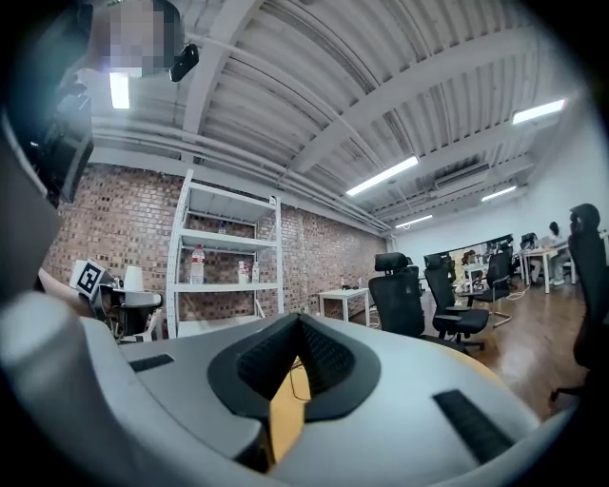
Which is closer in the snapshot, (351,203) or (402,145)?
(402,145)

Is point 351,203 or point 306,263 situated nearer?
point 306,263

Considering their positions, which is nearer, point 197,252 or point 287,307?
point 197,252

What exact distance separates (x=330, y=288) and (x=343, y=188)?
2.113 metres

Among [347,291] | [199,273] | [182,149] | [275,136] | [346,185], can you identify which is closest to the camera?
[199,273]

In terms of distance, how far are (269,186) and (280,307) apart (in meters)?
1.837

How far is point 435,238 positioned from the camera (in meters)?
3.309

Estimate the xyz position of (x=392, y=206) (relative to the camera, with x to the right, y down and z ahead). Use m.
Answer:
(2.406, -0.954, 3.467)

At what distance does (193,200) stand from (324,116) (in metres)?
1.772

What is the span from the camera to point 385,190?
2732 mm

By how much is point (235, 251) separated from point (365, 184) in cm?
194.6

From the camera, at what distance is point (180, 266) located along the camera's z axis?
1.265 metres

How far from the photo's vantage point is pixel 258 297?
1.720 meters

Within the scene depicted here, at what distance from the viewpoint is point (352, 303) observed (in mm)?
2931

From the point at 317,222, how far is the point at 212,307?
2225mm

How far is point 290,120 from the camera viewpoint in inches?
57.67

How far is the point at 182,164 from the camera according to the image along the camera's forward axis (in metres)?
1.421

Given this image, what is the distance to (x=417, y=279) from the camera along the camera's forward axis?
1.055 metres

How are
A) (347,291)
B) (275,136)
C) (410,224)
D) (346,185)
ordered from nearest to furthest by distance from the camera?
(275,136), (347,291), (346,185), (410,224)

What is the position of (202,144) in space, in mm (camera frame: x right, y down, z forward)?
(-1256, -1225, 1371)

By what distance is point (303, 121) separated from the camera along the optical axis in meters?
1.483

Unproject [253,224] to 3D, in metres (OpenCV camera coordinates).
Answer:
(-0.667, -0.233, 1.877)

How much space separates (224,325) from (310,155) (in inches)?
86.89
